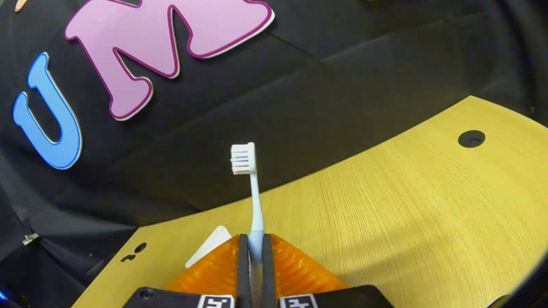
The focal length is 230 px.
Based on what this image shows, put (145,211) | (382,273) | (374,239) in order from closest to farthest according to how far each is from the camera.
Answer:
1. (382,273)
2. (374,239)
3. (145,211)

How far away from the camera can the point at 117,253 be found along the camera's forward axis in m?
0.533

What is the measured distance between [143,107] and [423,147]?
20.58 inches

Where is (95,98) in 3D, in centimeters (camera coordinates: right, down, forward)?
(-36.6, -12.4, 33.4)

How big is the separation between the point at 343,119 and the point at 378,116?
71 mm

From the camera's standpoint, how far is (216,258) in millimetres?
109

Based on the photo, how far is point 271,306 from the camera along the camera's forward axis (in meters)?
0.068

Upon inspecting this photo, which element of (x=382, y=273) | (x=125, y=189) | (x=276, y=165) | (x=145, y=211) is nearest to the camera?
(x=382, y=273)

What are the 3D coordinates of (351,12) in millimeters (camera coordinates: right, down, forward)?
(131, -251, 269)

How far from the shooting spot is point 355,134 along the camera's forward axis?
0.406 metres

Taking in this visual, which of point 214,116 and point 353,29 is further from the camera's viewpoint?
point 214,116

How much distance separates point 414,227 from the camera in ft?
0.729

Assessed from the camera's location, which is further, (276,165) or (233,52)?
(276,165)

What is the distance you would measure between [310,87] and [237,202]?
1.148 ft

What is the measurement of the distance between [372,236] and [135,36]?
511 millimetres

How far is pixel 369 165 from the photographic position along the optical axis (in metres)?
0.391

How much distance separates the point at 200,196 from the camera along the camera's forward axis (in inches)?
20.34

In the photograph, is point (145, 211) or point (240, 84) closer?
point (240, 84)

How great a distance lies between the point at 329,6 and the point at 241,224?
483 millimetres

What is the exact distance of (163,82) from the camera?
33.1 cm

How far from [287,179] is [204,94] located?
0.264 m

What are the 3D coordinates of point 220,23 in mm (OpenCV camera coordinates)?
(-79, -228, 280)

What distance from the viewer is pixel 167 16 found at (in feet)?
0.865
